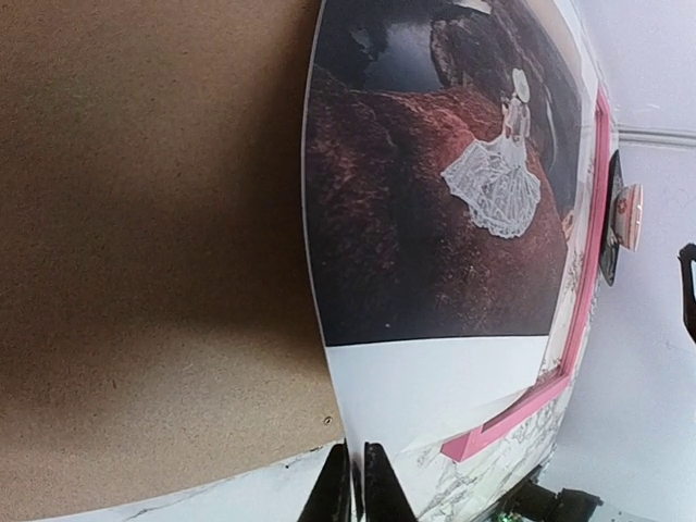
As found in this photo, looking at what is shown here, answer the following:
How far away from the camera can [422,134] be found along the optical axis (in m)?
0.159

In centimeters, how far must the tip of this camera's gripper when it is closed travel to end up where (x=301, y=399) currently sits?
6.3

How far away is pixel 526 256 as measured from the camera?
253mm

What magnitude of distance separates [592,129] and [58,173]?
1.851 feet

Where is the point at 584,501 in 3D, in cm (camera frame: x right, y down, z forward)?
(36.3, 36.9, 42.0)

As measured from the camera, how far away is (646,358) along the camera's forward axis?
57.3 cm

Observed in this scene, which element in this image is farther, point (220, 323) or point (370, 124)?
point (370, 124)

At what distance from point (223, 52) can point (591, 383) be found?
831 millimetres

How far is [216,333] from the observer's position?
120 mm

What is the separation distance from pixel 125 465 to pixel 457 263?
181 millimetres

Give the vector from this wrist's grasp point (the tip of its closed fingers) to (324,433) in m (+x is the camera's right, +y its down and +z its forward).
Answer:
(-0.016, 0.026, 0.071)

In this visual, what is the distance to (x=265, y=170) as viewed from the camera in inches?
4.73

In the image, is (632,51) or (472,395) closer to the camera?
(472,395)

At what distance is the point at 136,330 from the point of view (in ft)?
0.327

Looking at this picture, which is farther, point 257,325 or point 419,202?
point 419,202

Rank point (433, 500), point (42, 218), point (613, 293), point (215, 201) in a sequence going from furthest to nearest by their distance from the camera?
point (613, 293) > point (433, 500) > point (215, 201) > point (42, 218)

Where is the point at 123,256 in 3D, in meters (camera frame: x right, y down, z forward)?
(-0.068, -0.004, 0.093)

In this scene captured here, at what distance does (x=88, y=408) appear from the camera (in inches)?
3.58

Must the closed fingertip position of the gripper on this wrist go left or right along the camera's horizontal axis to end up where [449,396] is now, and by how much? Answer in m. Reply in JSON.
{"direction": "right", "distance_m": 0.060}

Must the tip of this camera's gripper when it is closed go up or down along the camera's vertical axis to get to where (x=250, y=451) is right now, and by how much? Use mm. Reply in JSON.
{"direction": "down", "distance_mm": 24}

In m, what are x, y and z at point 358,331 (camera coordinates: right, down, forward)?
(0.001, 0.027, 0.155)

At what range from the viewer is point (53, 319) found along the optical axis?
0.265 feet

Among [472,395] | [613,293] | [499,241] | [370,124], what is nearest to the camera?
[370,124]

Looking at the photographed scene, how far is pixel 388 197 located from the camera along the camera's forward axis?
6.00 inches

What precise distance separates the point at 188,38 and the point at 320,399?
0.497 feet

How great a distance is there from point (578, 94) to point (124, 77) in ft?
1.286

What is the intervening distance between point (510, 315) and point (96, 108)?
26.9 cm
